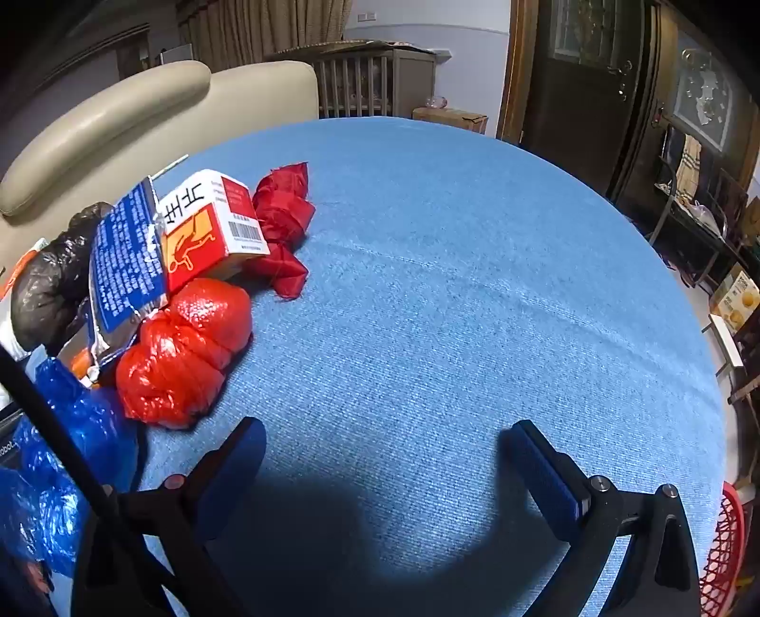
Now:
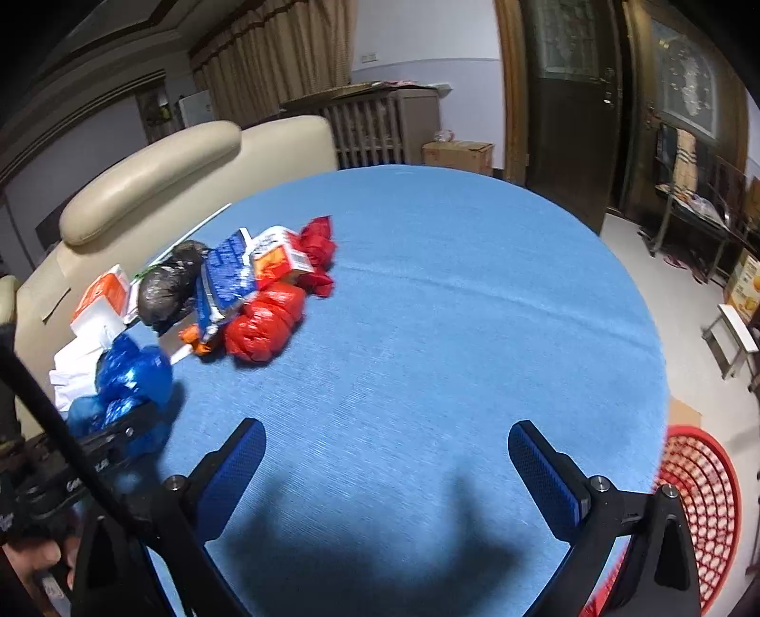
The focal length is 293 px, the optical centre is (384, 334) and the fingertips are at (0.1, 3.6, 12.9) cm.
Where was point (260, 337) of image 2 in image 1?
[158, 396]
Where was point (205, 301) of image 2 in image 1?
[90, 313]
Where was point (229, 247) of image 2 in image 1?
[124, 212]
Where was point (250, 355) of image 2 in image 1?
[154, 423]
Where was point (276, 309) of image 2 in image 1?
[188, 335]
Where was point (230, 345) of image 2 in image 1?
[124, 402]
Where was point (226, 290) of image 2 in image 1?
[115, 296]
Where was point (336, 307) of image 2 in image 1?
[307, 319]
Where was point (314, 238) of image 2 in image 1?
[278, 195]
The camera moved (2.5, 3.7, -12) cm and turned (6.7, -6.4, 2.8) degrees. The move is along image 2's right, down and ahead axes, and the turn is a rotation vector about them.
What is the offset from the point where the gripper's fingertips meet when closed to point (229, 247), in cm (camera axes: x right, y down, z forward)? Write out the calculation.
In image 1: (124, 212)
Lens distortion: too large to triangulate
Depth by eye ≈ 22.4 cm
Right of the camera ≈ -13.7 cm
Down from the camera ≈ -7.7 cm
From the fingertips = (right, down, depth) - fingertips = (-13.7, -7.7, 22.4) - (0.1, 3.6, 12.9) = (-13.8, -11.3, 9.5) cm
Between the fingers? no
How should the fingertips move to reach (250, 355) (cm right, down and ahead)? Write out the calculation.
In image 1: (154, 423)
Lens distortion: too large to triangulate
Depth by eye ≈ 21.4 cm
Right of the camera ≈ -10.6 cm
Down from the camera ≈ 1.7 cm
From the fingertips = (right, down, depth) - fingertips = (-10.6, 1.7, 21.4) - (0.1, 3.6, 12.9) = (-10.7, -1.9, 8.5) cm
Between the fingers? no
